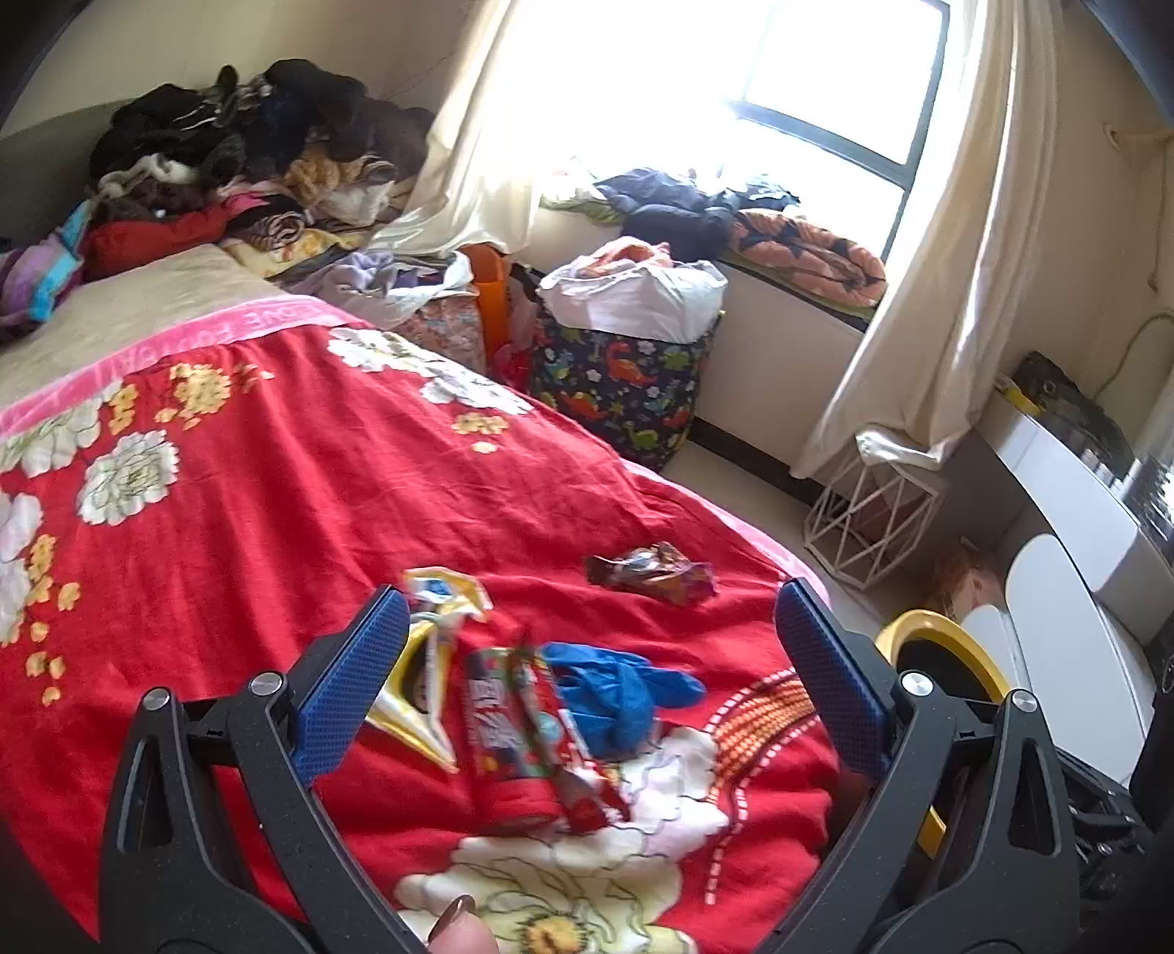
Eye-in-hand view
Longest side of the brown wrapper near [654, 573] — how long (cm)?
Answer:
7.2 centimetres
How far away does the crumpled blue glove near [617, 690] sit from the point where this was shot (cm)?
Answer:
20.7 centimetres
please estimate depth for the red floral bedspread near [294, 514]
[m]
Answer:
0.239 metres
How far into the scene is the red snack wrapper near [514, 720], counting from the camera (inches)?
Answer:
6.9 inches
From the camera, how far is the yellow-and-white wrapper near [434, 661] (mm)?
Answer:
193 millimetres
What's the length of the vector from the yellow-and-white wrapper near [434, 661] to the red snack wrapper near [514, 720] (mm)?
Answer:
49 millimetres
